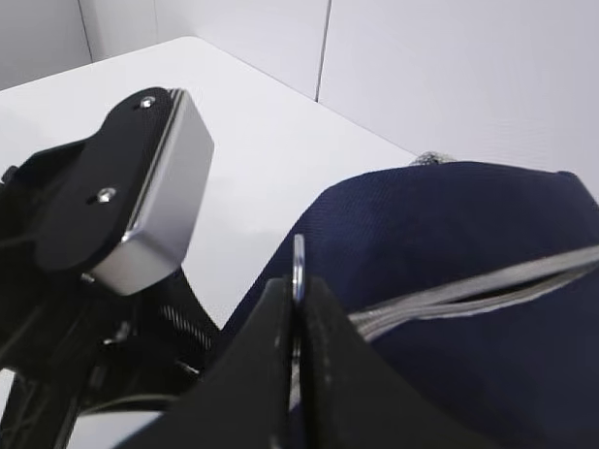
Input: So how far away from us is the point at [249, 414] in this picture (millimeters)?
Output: 66 mm
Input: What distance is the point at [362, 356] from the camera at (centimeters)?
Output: 8 cm
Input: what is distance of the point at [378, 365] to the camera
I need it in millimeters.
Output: 80 mm
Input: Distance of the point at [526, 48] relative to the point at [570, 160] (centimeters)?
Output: 13 cm
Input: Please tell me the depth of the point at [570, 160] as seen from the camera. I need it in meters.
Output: 0.52 m
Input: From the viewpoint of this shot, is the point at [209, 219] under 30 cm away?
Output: no
